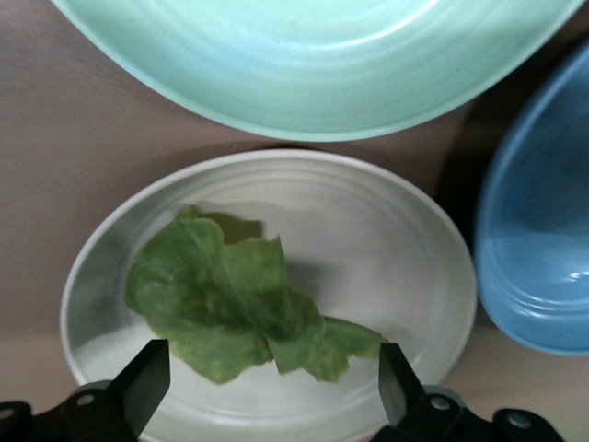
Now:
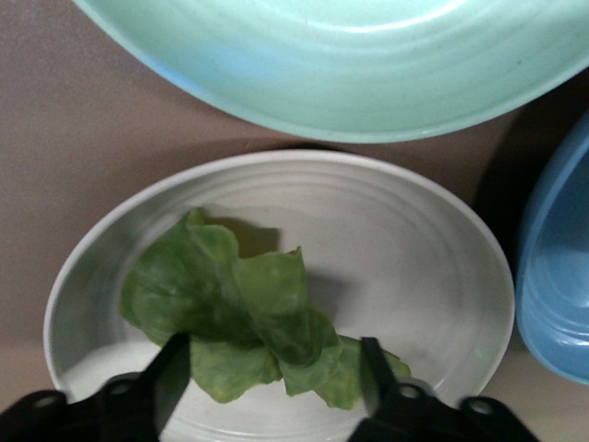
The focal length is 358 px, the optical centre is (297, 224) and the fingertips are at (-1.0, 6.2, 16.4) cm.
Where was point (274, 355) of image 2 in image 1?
[263, 336]
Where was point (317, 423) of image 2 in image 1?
[311, 402]
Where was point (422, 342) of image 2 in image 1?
[401, 320]
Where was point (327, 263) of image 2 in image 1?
[308, 251]
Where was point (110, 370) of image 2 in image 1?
[118, 355]
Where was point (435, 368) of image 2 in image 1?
[414, 344]
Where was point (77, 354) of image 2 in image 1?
[89, 340]
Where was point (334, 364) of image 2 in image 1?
[320, 343]
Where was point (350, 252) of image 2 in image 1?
[328, 240]
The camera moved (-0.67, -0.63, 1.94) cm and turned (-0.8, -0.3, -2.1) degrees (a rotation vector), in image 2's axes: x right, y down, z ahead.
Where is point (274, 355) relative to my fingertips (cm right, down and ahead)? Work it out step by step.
Match in image 1: (263, 336)
Lens distortion: small
With the camera's turn undone = (263, 336) rotated by (0.8, 0.3, 2.1) degrees = (261, 329)
Disparity in y = 329 - 355 = -26 px
Pixels from centre = 329 - 224 = 105 px
Depth = (focal length * move down - pixels from centre * move ahead) / disparity = (358 * (-0.63) - 105 * 1.94) / (-26) = (-225.54 - 203.7) / (-26) = -429.24 / (-26) = 16.5 cm
Right of the camera = (x - centre x) * depth / focal length = (274 - 297) * 16.5 / 358 = -1.1 cm
Down from the camera = (y - centre y) * depth / focal length = (355 - 224) * 16.5 / 358 = 6.0 cm
Offset = (right, down, depth) - fingertips = (-1.1, 6.0, 16.5) - (-1.0, 6.2, 16.4) = (-0.1, -0.2, 0.1) cm
Between the fingers? yes
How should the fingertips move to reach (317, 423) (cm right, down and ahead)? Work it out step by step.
Match in image 1: (311, 402)
Lens distortion: small
With the camera's turn undone = (311, 402) rotated by (0.8, 0.3, 2.1) degrees = (306, 396)
Disparity in y = 396 - 423 = -27 px
Pixels from centre = 396 - 224 = 172 px
Depth = (focal length * move down - pixels from centre * move ahead) / disparity = (358 * (-0.63) - 172 * 1.94) / (-27) = (-225.54 - 333.68) / (-27) = -559.22 / (-27) = 20.7 cm
Right of the camera = (x - centre x) * depth / focal length = (317 - 297) * 20.7 / 358 = 1.2 cm
Down from the camera = (y - centre y) * depth / focal length = (423 - 224) * 20.7 / 358 = 11.5 cm
Offset = (right, down, depth) - fingertips = (1.2, 11.5, 20.7) - (-1.0, 6.2, 16.4) = (2.2, 5.3, 4.3) cm
Between the fingers? no
